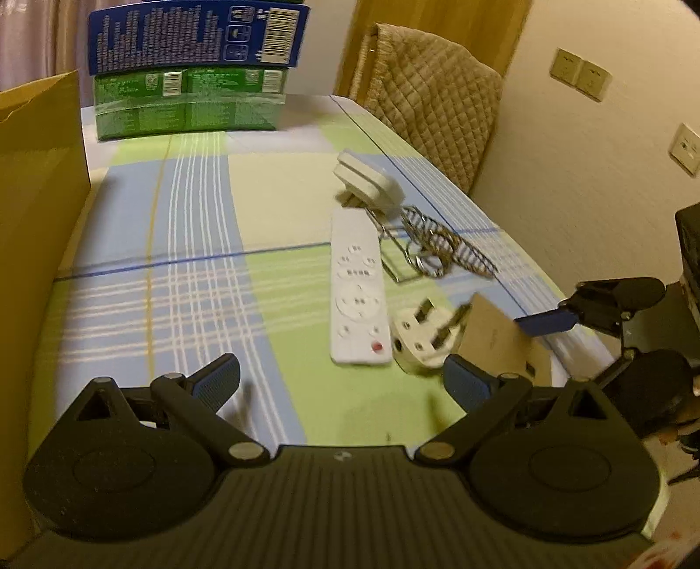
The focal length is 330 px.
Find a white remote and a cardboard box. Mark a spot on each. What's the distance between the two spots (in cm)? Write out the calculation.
White remote: pixel (361, 336), depth ≈ 20.6 cm
Cardboard box: pixel (164, 32), depth ≈ 26.0 cm
Difference in the image plane ≈ 39.5 cm
Depth difference = 26.0 - 20.6 = 5.4 cm
Straight-line distance = √(difference in the image plane² + depth difference²) = √(39.5² + 5.4²) = 39.9 cm
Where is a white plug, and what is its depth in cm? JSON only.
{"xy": [426, 335], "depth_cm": 21.8}
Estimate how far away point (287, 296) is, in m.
0.226
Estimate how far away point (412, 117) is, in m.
0.651
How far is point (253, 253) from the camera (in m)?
0.249
